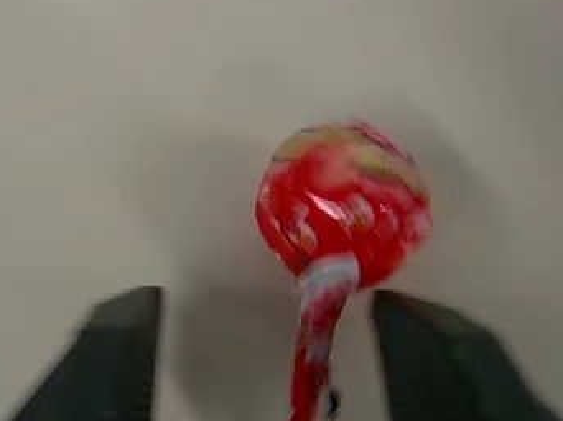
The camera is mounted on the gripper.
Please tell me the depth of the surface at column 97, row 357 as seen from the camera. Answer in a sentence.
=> Measured from the camera, the surface at column 97, row 357 is 3 inches away.
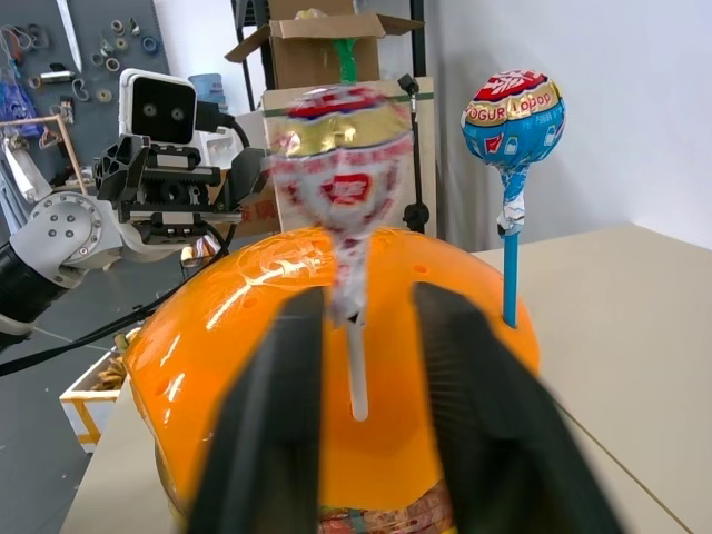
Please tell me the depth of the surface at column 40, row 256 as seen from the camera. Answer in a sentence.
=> Measured from the camera, the surface at column 40, row 256 is 12 inches away.
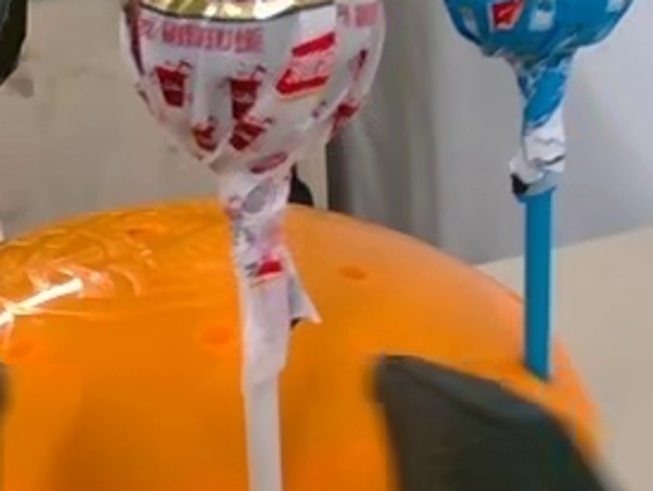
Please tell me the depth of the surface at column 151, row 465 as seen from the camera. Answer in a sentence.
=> Measured from the camera, the surface at column 151, row 465 is 5 inches away.
